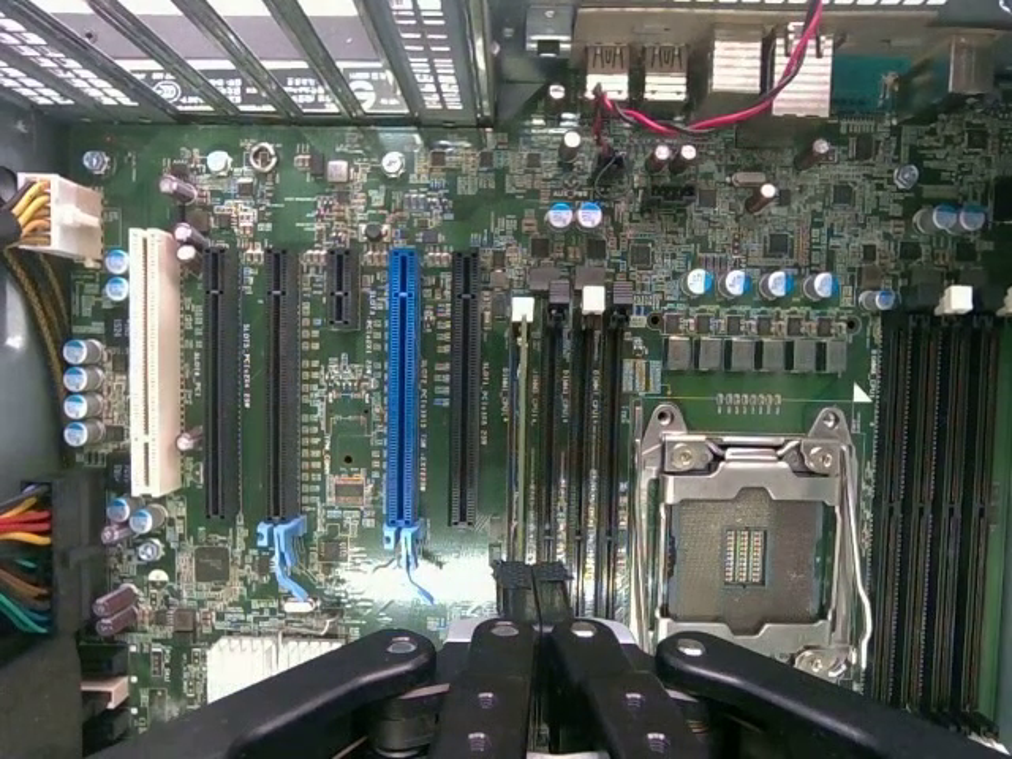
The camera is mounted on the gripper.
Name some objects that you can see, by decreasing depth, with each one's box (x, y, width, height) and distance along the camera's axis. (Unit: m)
green motherboard: [70, 111, 942, 618]; 0.207 m
black power connector: [22, 468, 86, 166]; 0.198 m
white power connector: [17, 172, 86, 95]; 0.192 m

